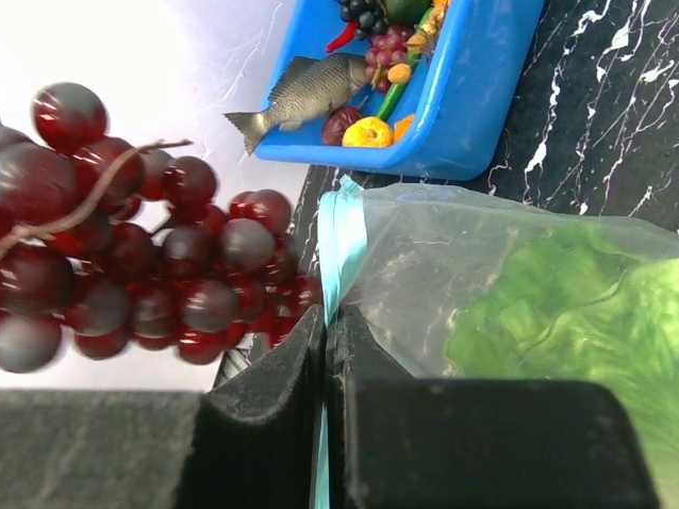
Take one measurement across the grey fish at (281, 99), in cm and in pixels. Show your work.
True size ≈ 18.1 cm
Opposite edges: (234, 125), (363, 57)
Size in pixels = √((363 − 234)² + (125 − 57)²) = 146 px
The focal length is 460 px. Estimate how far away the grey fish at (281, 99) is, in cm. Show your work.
Distance = focal length × true size ÷ size in pixels = 460 × 18.1 ÷ 146 = 57.0 cm
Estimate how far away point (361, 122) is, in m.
0.524
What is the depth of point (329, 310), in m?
0.134
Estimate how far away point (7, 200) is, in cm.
11.8
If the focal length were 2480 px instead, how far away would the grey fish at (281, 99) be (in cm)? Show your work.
Distance = focal length × true size ÷ size in pixels = 2480 × 18.1 ÷ 146 = 307.5 cm
